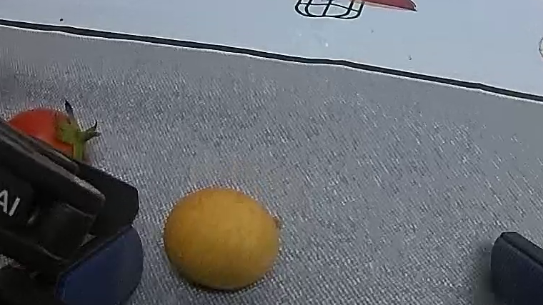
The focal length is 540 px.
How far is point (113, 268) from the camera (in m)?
0.12
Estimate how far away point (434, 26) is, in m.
0.25
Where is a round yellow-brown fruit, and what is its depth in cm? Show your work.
Pixel: (221, 238)
Opposite edges: (166, 221), (276, 257)
Apparent size = sqrt((276 - 166)^2 + (257 - 221)^2) = 116 px
Actual size ≈ 3.0 cm
Depth = focal length * actual size / apparent size = 540 * 3.0 / 116 = 14.0 cm
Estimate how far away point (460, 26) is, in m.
0.25
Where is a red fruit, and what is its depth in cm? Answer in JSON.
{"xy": [51, 125], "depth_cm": 15.9}
